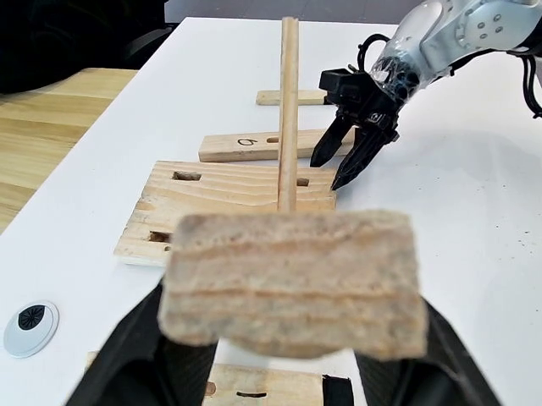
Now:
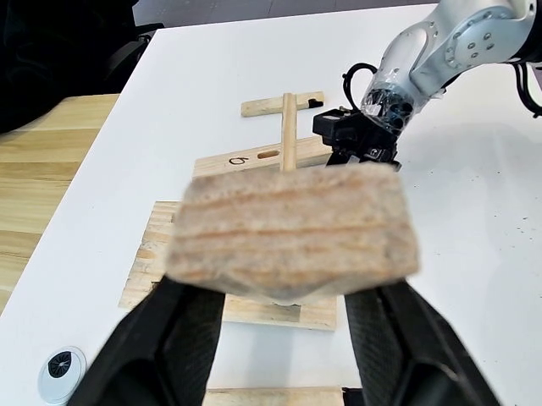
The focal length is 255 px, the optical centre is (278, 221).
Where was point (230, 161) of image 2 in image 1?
[239, 141]
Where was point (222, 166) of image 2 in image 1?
[230, 145]
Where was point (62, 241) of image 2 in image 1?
[56, 198]
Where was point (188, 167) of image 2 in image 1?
[195, 144]
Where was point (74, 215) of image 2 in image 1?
[74, 175]
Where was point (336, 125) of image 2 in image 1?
moved
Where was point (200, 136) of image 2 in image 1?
[211, 117]
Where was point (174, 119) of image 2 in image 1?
[188, 99]
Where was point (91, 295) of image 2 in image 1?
[76, 253]
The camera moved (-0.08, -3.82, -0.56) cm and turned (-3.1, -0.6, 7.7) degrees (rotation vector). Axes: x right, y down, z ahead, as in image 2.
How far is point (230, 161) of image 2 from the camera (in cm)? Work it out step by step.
Match in image 1: (239, 141)
Lens distortion: small
With the camera's turn undone = (239, 141) rotated by (3.1, 0.6, -7.7) degrees = (230, 132)
Shift in y = 132 - 161 = -29 px
Pixels from centre = 132 - 221 = -89 px
Depth = (focal length · move down - pixels from centre · move ahead) / shift = (255 · (-3.82) - (-89) · (-0.56)) / (-29) = (-974.1 - 49.84) / (-29) = -1023.94 / (-29) = 35.3 cm
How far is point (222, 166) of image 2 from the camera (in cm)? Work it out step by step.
Match in image 1: (230, 145)
Lens distortion: small
With the camera's turn undone = (230, 145) rotated by (3.1, 0.6, -7.7) degrees = (221, 137)
Shift in y = 137 - 166 = -29 px
Pixels from centre = 137 - 221 = -84 px
Depth = (focal length · move down - pixels from centre · move ahead) / shift = (255 · (-3.82) - (-84) · (-0.56)) / (-29) = (-974.1 - 47.04) / (-29) = -1021.14 / (-29) = 35.2 cm
